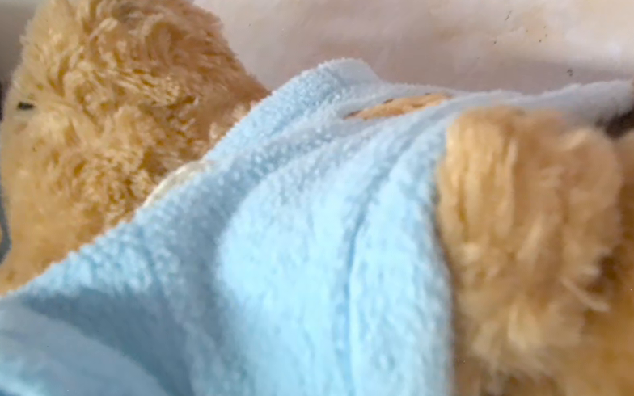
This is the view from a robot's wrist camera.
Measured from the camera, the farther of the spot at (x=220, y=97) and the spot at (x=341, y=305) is the spot at (x=220, y=97).
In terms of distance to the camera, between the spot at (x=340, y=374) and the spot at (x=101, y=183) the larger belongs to the spot at (x=101, y=183).
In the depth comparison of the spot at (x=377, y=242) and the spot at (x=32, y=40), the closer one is the spot at (x=377, y=242).
